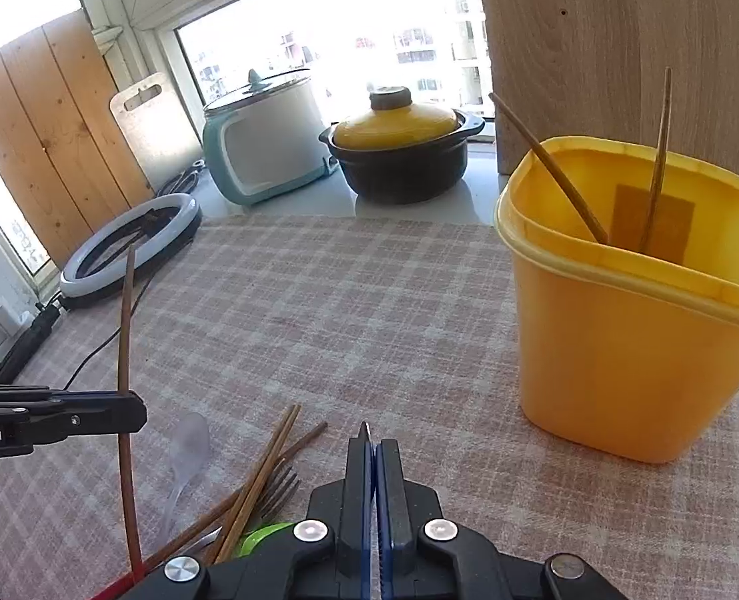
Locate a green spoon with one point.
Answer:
(263, 532)

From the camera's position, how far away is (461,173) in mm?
457

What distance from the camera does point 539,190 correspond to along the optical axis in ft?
0.627

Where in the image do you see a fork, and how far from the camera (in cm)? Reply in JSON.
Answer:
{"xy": [278, 489], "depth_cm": 23.0}

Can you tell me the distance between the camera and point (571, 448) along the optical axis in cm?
21.1

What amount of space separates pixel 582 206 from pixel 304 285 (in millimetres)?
262

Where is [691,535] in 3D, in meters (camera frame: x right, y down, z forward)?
(0.181, 0.124, 0.146)

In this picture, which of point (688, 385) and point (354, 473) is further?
point (688, 385)

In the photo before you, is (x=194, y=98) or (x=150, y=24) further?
(x=194, y=98)

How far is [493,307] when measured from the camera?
0.310m

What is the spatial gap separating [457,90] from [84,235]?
2.180 ft

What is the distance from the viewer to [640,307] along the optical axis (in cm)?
12.3

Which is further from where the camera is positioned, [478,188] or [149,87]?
[149,87]

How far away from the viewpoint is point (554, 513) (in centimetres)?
18.4

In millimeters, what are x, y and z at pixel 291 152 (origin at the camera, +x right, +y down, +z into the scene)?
(-105, -202, 526)

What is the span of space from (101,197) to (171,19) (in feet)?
1.197

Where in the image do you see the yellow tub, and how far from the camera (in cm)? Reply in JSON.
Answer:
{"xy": [648, 312], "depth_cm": 12.2}

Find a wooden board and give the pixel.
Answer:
[675,12]

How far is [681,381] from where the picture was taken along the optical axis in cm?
13.2

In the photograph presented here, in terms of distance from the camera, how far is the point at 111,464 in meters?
0.271

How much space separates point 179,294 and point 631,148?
1.451 ft
